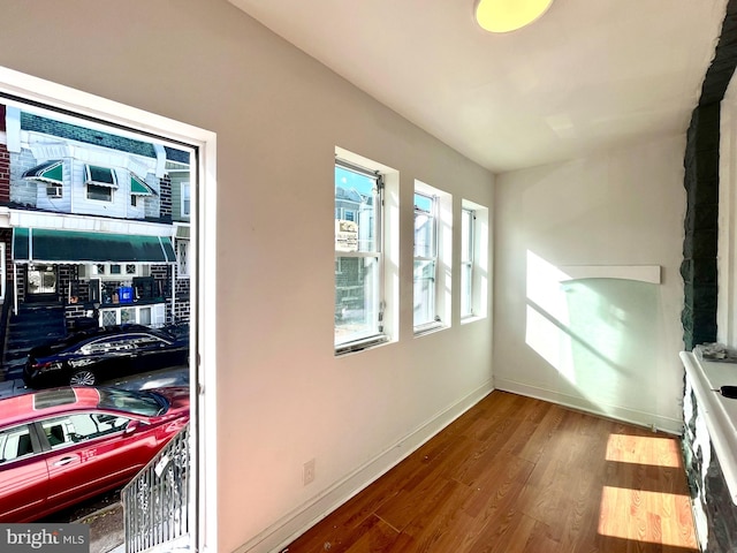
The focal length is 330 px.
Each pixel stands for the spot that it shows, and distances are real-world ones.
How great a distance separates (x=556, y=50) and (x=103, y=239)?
2.33 m

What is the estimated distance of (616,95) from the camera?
215cm

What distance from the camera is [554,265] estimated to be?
11.5ft

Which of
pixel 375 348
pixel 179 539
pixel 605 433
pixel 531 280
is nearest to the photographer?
pixel 179 539

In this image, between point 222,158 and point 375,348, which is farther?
point 375,348

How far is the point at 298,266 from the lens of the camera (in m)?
1.76

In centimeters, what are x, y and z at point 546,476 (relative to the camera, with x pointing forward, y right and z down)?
(231, 126, 142)

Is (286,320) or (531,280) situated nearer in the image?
(286,320)

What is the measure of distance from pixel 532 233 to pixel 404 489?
2893 mm

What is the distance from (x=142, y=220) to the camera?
4.69 ft

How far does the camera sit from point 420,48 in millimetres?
1704

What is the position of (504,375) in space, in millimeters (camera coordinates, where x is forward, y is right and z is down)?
(3900, 1636, 1180)

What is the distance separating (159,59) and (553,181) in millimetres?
3588

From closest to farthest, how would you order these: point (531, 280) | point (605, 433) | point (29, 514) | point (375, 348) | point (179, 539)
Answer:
1. point (29, 514)
2. point (179, 539)
3. point (375, 348)
4. point (605, 433)
5. point (531, 280)

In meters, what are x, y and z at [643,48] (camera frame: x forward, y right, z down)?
(1.69, 1.42, -1.18)

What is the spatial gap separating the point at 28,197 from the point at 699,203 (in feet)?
12.8

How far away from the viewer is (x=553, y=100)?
2221 millimetres

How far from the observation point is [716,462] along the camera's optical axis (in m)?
1.45

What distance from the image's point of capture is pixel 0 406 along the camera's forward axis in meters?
1.13

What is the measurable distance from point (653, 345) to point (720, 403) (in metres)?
2.00

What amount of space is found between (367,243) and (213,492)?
1.73m

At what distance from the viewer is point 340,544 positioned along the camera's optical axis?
1711mm

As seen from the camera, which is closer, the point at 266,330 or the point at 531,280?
the point at 266,330
